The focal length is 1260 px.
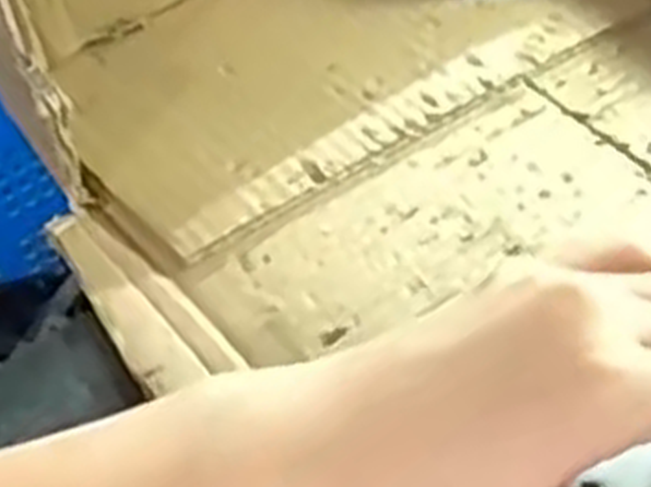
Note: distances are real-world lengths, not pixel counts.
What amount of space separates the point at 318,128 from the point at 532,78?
0.09m

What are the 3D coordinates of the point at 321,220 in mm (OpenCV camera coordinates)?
(-1, -8, 465)

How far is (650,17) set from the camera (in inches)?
20.98

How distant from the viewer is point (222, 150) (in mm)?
502

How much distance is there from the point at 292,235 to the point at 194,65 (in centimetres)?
12.0

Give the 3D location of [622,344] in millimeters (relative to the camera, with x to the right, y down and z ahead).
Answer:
(62, 21, 258)

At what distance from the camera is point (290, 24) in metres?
0.56

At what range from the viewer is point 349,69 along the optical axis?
524 mm

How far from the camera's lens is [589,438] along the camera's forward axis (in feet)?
0.84

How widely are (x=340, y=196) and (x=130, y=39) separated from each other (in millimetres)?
156

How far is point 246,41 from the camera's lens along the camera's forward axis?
0.56m

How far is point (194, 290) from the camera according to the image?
1.491 feet

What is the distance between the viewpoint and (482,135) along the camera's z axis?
490 mm

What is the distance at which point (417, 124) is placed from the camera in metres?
0.49

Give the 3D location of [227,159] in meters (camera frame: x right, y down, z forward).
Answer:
(-0.038, -0.033, 0.496)

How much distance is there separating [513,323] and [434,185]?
0.21m
